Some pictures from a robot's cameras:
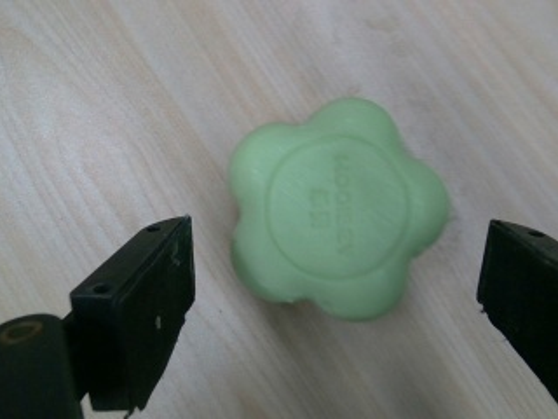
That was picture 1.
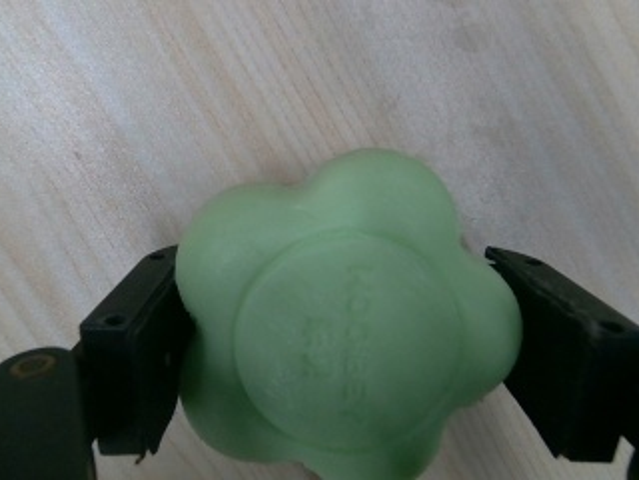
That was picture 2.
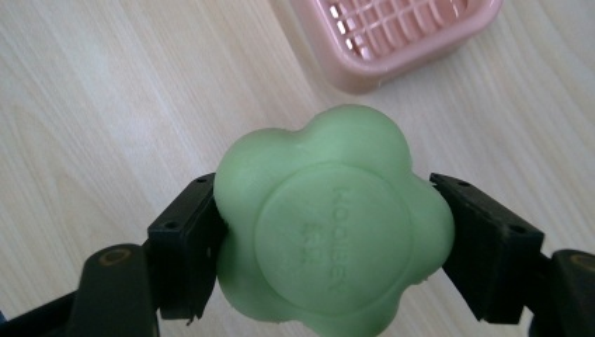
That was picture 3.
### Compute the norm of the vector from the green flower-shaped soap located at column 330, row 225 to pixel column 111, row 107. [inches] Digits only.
6.4

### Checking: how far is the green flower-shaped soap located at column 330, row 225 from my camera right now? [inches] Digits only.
2.4

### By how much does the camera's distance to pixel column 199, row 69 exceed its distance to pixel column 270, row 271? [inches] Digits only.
4.1

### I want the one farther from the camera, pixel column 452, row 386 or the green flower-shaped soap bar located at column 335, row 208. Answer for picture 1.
pixel column 452, row 386

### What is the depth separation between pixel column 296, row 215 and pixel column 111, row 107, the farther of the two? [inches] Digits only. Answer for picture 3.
4.3

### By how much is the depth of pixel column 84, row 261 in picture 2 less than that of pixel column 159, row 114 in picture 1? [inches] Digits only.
1.4

